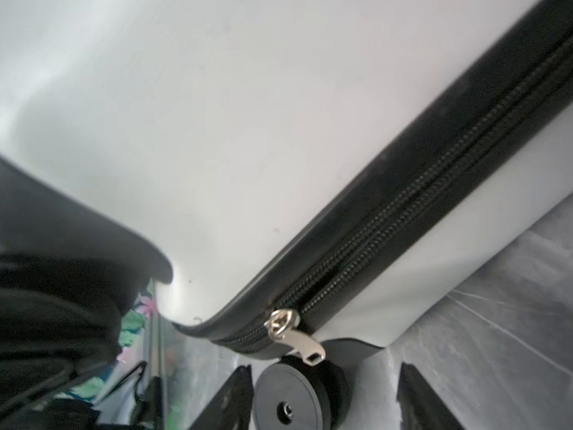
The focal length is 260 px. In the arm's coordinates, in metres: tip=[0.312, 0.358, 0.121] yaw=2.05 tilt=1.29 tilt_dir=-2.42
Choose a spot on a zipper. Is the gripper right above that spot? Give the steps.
Zipper: pixel (324, 280)
Going straight down, the gripper lands at: (438, 417)
Gap right in the image ~ 0.013 m (measured in the arm's xy plane; from this camera angle, the point appears left of the landing spot)
Gap up in the image ~ 0.027 m
Image right, in the arm's axes = (cos(yaw), sin(yaw)) = (cos(2.05), sin(2.05)) = (-0.461, 0.887)
Image up, in the arm's axes = (-sin(yaw), cos(yaw)) = (-0.887, -0.461)
Move = gap right * image right + gap up * image up = 0.013 * (-0.461, 0.887) + 0.027 * (-0.887, -0.461) = (-0.030, -0.001) m
Goal = tip + move = (0.312, 0.358) + (-0.030, -0.001) = (0.282, 0.357) m
Distance to move = sqrt((-0.030)**2 + (-0.001)**2) = 0.030 m
Lined up (within 0.02 m)? 0.030 >= 0.02, so no
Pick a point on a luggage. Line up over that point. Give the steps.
Luggage: pixel (299, 159)
Going straight down, the gripper lands at: (438, 417)
Gap right in the image ~ 0.035 m (measured in the arm's xy plane; from this camera angle, the point appears left of the landing spot)
Gap up in the image ~ 0.037 m
Image right, in the arm's axes = (cos(yaw), sin(yaw)) = (cos(2.05), sin(2.05)) = (-0.461, 0.887)
Image up, in the arm's axes = (-sin(yaw), cos(yaw)) = (-0.887, -0.461)
Move = gap right * image right + gap up * image up = 0.035 * (-0.461, 0.887) + 0.037 * (-0.887, -0.461) = (-0.049, 0.014) m
Goal = tip + move = (0.312, 0.358) + (-0.049, 0.014) = (0.263, 0.372) m
Distance to move = sqrt((-0.049)**2 + 0.014**2) = 0.051 m
Lined up before moving (within 0.02 m)? 0.051 >= 0.02, so no
